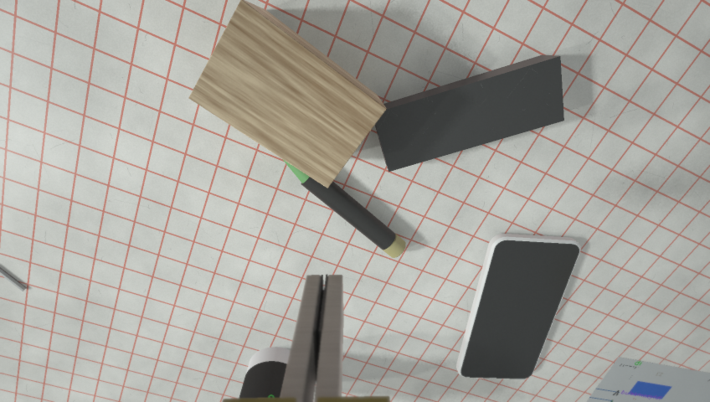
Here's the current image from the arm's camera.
Along the gripper's forward direction, how far do the fingertips have left to the marker? Measure in metres.
Answer: 0.113
Is the block at pixel [286, 95] on the left or right of the gripper as seen in the photo?
Answer: left
What's the remaining forward stroke to the spot at pixel [634, 358]? Measure in metres.
Answer: 0.146
wrist cam: the phone above or below the jaws' center line, how far
Measure in metres.
Answer: down by 0.097
